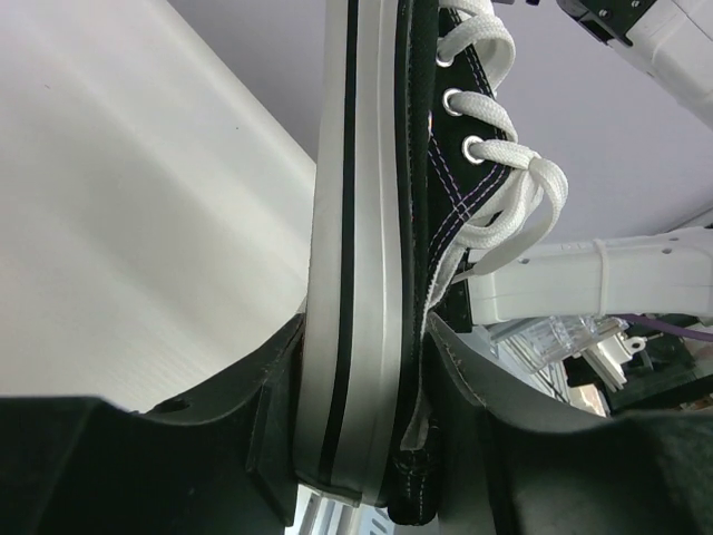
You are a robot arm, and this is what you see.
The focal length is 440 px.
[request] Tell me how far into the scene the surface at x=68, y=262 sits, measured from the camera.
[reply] 11.1 inches
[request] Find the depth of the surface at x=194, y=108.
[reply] 18.7 inches
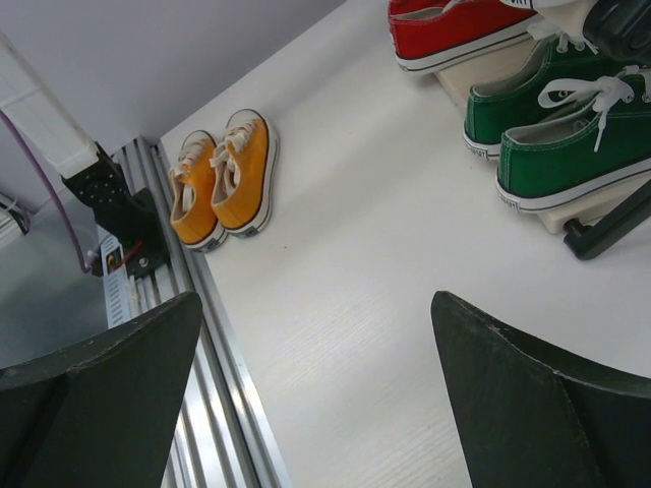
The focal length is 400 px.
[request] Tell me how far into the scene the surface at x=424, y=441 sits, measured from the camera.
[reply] 12.9 inches
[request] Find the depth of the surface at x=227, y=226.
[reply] 20.7 inches
